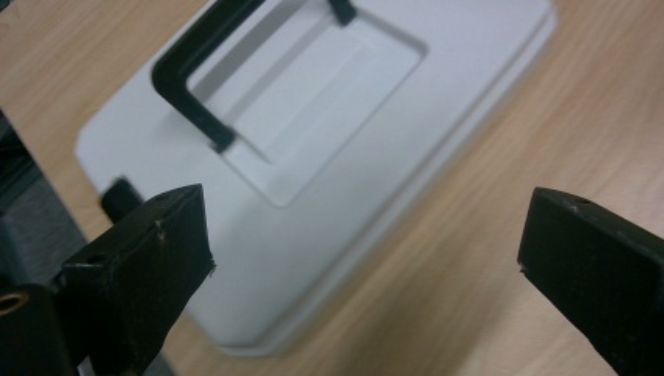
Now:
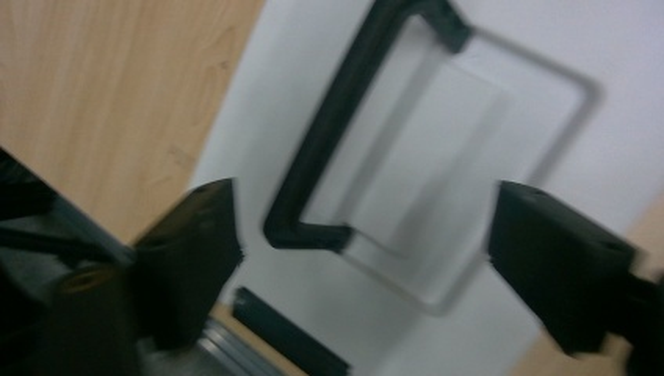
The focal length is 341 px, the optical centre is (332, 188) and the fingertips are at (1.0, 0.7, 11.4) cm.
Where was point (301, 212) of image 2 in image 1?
[189, 76]
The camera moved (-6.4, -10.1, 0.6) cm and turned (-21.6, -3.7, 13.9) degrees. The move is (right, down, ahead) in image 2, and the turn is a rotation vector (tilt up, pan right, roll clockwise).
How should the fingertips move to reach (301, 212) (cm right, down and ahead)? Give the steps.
Match in image 1: (189, 76)
Lens distortion: small
Without the rotation = (189, 76) rotated by (21.6, 3.7, -13.9) degrees = (145, -41)
Disparity in y = -41 − 212 = -253 px
Pixels from centre = -41 − 188 = -229 px
Depth = (focal length × move down − pixels from centre × move ahead) ÷ disparity = (341 × (-10.1) − (-229) × 0.6) ÷ (-253) = (-3444.1 − (-137.4)) ÷ (-253) = -3306.7 ÷ (-253) = 13.1 cm
Right of the camera = (x − centre x) × depth ÷ focal length = (301 − 332) × 13.1 ÷ 341 = -1.2 cm
Down from the camera = (y − centre y) × depth ÷ focal length = (212 − 188) × 13.1 ÷ 341 = 0.9 cm
From the fingertips = (right, down, depth) − fingertips = (-1.2, 0.9, 13.1) − (1.0, 0.7, 11.4) = (-2.2, 0.2, 1.7) cm
Between the fingers? no
